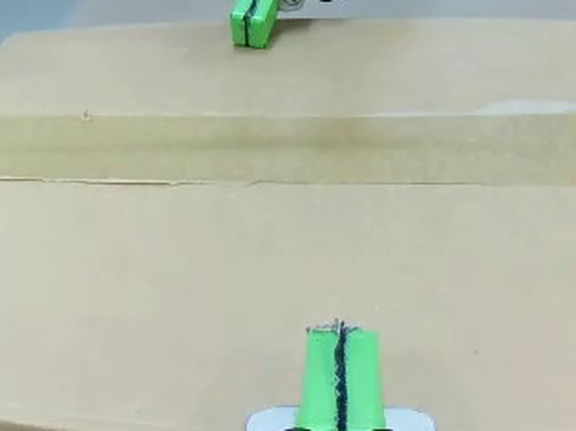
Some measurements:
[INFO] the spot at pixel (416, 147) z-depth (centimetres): 24
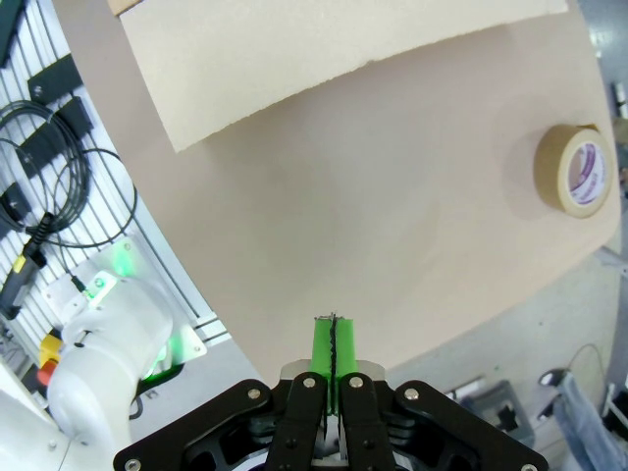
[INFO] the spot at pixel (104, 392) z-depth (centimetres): 33
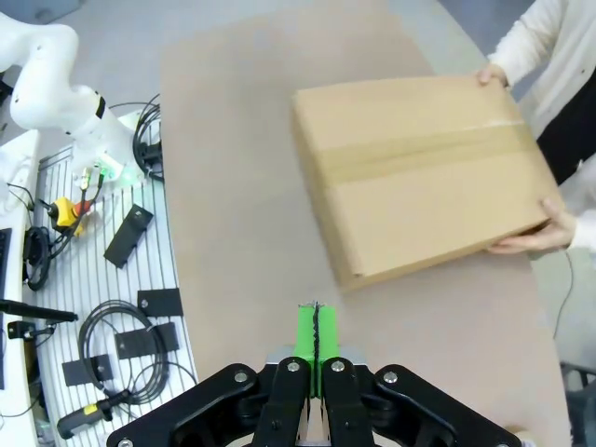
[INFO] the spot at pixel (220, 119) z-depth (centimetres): 63
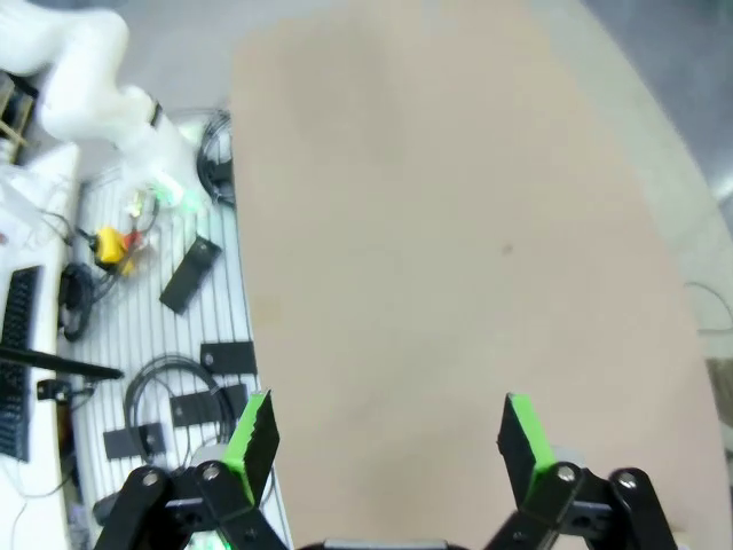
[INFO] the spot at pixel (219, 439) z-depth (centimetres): 63
